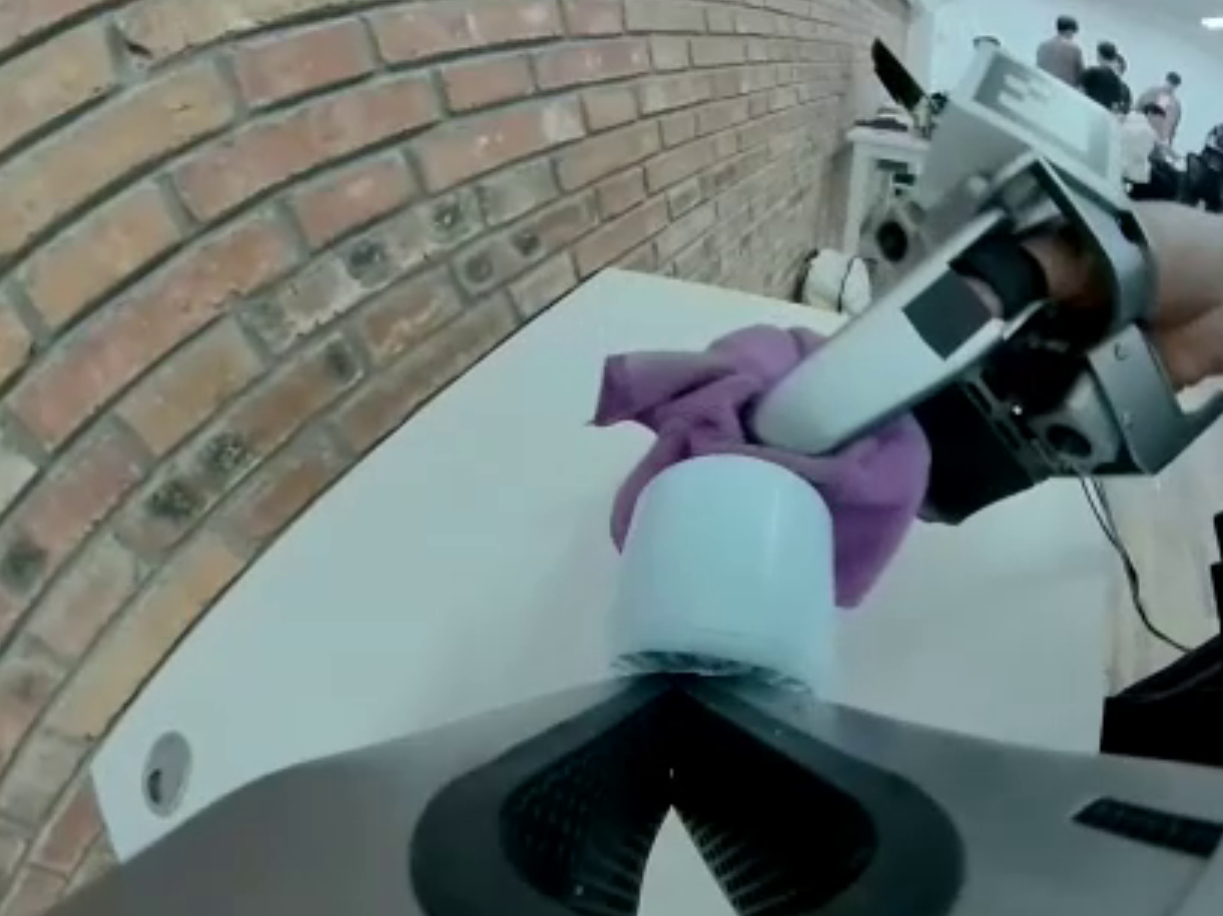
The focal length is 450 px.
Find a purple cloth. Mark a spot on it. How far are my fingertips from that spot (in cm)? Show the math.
Where the fingertips would meet: at (696, 668), depth ≈ 11.0 cm
Purple cloth: at (698, 400), depth ≈ 13.4 cm
Forward = object depth − fingertip depth = 13.4 − 11.0 = 2.4 cm
Right of the fingertips ≈ 0.2 cm
Down from the fingertips ≈ -7.1 cm
Straight-line distance = √(forward² + right² + down²) = √(2.4² + 0.2² + (-7.1)²) = 7.5 cm
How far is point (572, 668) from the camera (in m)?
0.276
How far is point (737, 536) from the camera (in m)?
0.109
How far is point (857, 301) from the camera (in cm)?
147.4
